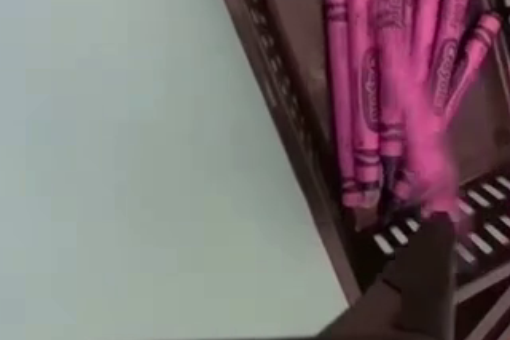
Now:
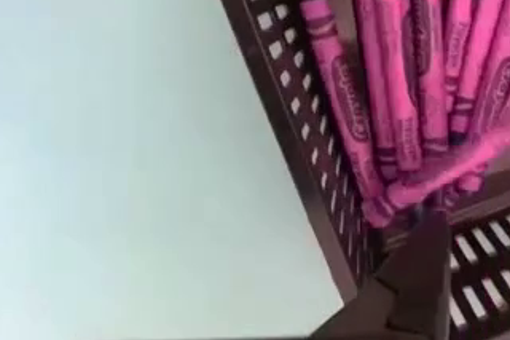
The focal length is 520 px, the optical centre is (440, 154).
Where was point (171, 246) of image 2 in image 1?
[141, 235]
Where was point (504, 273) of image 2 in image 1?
[471, 235]
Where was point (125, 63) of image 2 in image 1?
[98, 51]
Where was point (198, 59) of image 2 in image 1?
[169, 49]
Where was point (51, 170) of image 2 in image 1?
[20, 157]
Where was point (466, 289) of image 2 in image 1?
hidden
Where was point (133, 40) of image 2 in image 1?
[106, 30]
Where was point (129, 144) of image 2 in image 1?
[101, 131]
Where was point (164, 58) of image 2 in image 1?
[137, 47]
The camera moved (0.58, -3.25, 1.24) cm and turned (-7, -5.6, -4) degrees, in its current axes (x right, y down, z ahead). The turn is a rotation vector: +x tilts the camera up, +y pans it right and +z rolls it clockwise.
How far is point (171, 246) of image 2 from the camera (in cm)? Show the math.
Same point in image 1: (141, 235)
Lens distortion: small
With the camera's turn undone = (141, 235) rotated by (7, 5.6, 4) degrees = (205, 150)
Shift in y = 150 − 246 = -96 px
Pixels from centre = 150 − 154 = -4 px
Depth = (focal length × move down − pixels from centre × move ahead) ÷ shift = (520 × (-3.25) − (-4) × 1.24) ÷ (-96) = (-1690 − (-4.96)) ÷ (-96) = -1685.04 ÷ (-96) = 17.6 cm
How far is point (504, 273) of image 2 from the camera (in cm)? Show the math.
Same point in image 1: (471, 235)
Lens distortion: small
With the camera's turn undone = (471, 235) rotated by (7, 5.6, 4) degrees = (518, 175)
Shift in y = 175 − 273 = -98 px
Pixels from centre = 175 − 154 = 21 px
Depth = (focal length × move down − pixels from centre × move ahead) ÷ shift = (520 × (-3.25) − 21 × 1.24) ÷ (-98) = (-1690 − 26.04) ÷ (-98) = -1716.04 ÷ (-98) = 17.5 cm
